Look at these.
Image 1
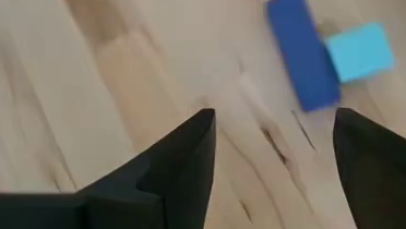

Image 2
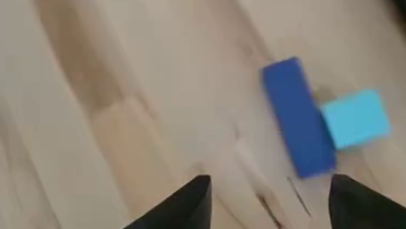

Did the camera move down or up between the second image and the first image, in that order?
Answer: Down.
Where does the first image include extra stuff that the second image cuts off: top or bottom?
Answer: Bottom.
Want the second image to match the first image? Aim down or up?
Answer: Down.
